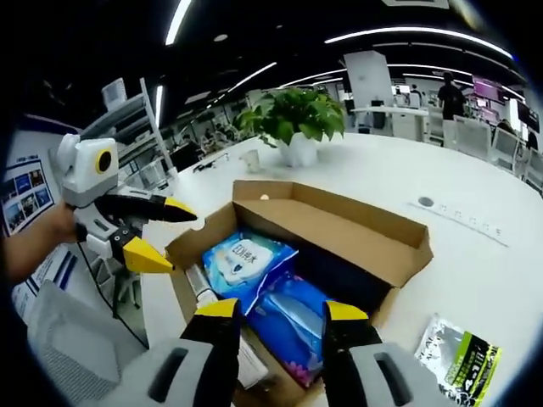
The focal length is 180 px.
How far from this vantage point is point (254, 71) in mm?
4086

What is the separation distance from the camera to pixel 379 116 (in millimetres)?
3355

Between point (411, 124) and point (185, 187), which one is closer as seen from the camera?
point (185, 187)

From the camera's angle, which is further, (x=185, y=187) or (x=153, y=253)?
(x=185, y=187)

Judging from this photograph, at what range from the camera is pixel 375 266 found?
145 mm

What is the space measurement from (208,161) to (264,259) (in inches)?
50.21

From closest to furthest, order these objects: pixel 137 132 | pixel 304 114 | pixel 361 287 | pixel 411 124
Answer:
pixel 361 287, pixel 304 114, pixel 411 124, pixel 137 132

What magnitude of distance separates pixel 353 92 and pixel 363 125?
1340mm

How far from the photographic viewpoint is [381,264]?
0.494ft

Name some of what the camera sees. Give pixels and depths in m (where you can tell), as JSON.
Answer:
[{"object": "box", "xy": [339, 229], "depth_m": 0.250}, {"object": "wipes pack", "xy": [245, 259]}, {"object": "darker pack", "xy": [293, 318], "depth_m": 0.146}]

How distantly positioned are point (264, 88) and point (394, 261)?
21.891ft

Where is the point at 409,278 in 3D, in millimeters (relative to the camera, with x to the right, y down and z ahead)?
(107, 50, 113)

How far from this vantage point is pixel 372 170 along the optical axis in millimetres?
485

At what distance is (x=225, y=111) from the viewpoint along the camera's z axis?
17.596 feet

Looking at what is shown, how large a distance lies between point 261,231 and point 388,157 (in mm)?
557

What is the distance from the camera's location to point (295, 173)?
0.589m

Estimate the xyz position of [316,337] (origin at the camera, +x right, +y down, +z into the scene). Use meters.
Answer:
(0.032, 0.103, 0.128)

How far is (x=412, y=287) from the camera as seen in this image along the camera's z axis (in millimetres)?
182
